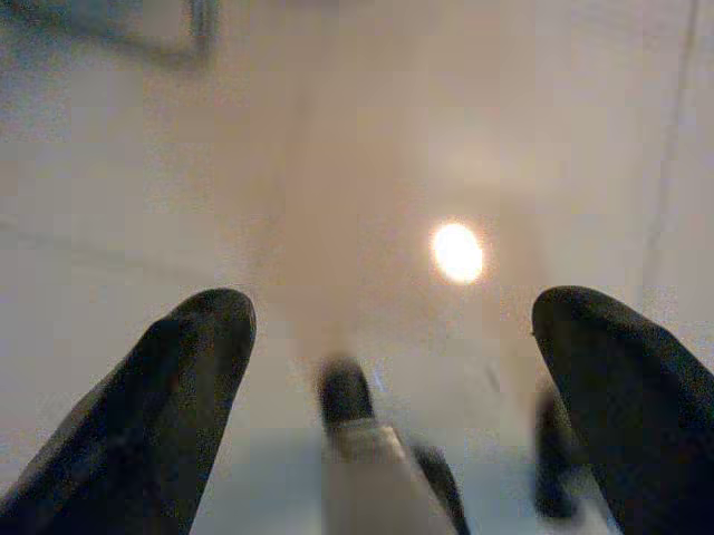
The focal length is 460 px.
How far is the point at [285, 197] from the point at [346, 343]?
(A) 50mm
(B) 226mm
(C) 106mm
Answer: B
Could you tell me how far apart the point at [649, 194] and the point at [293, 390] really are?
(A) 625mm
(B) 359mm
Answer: A
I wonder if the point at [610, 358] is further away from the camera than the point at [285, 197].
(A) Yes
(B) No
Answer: B
